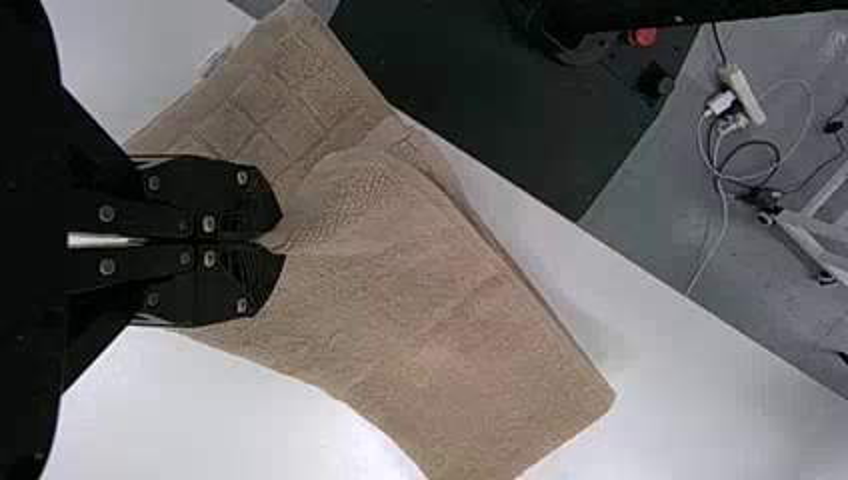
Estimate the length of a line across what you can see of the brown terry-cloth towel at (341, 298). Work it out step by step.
True size ≈ 18.4 cm
Edges: (267, 365), (461, 192)
Apparent size = sqrt((461 - 267)^2 + (365 - 192)^2) = 260 px
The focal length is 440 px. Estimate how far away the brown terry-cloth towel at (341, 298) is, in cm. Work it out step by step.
Distance from the camera = focal length * true size / apparent size = 440 * 18.4 / 260 = 31.1 cm
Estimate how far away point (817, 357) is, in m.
1.71
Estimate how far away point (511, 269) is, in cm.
31.8
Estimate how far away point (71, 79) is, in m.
0.24
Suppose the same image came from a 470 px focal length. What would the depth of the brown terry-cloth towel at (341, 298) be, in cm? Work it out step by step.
Distance from the camera = focal length * true size / apparent size = 470 * 18.4 / 260 = 33.3 cm
